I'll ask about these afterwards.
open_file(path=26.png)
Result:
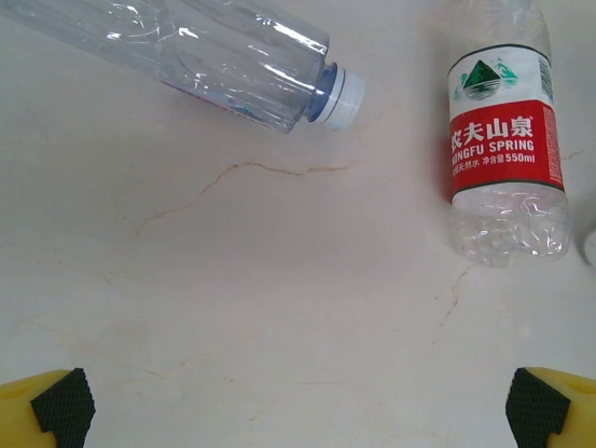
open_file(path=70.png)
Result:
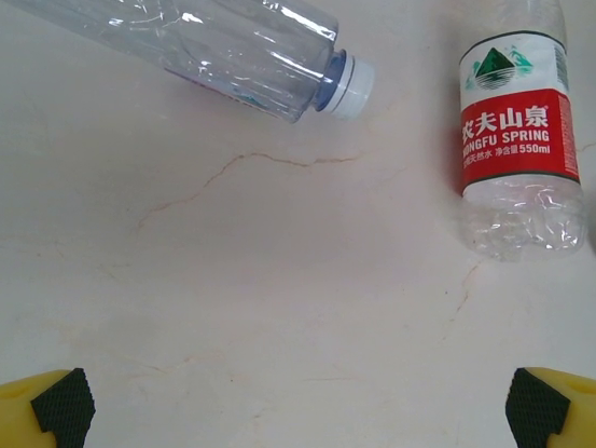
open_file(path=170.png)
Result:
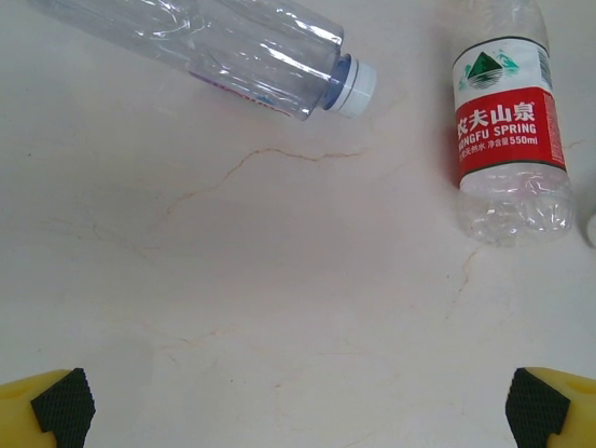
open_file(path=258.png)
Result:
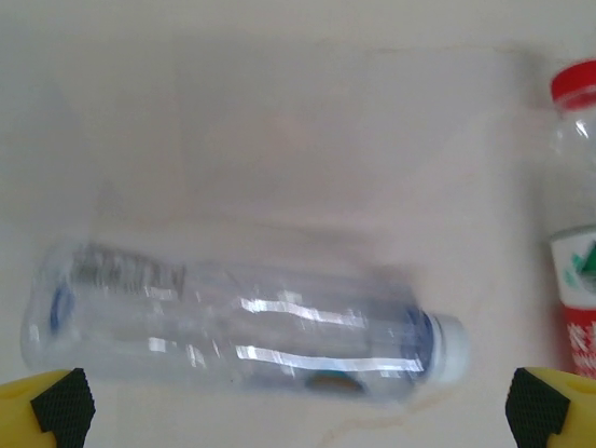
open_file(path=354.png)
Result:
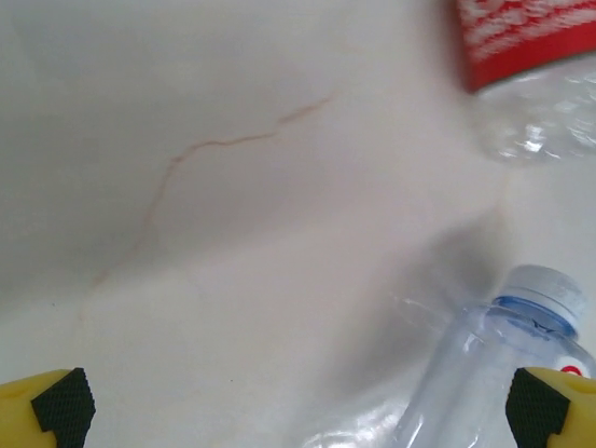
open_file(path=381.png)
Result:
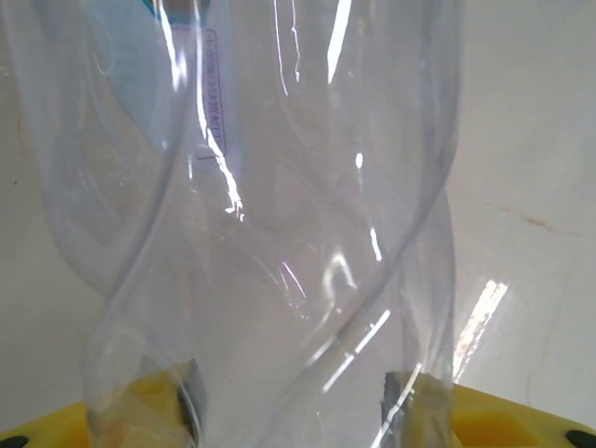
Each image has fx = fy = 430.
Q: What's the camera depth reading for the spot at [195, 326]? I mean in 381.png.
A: From where the picture was taken, the spot at [195, 326] is about 196 mm away.
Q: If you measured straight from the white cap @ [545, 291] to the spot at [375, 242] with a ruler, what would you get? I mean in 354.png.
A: The white cap @ [545, 291] and the spot at [375, 242] are 73 mm apart.
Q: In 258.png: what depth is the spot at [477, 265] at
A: From the lens, the spot at [477, 265] is about 247 mm away.
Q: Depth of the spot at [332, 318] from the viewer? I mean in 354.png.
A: The spot at [332, 318] lies at roughly 173 mm from the camera.
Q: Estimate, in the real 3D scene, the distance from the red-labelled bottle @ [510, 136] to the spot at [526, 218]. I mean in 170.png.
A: The distance separating the red-labelled bottle @ [510, 136] and the spot at [526, 218] is roughly 51 mm.
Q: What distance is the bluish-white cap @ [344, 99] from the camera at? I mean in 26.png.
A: Looking through the camera, the bluish-white cap @ [344, 99] is about 220 mm away.
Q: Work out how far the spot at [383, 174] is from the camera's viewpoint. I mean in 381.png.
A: Measured from the camera, the spot at [383, 174] is 221 mm away.
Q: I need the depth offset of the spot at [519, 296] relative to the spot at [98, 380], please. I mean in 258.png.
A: Along the optical axis, the spot at [519, 296] is offset behind the spot at [98, 380] by 59 mm.
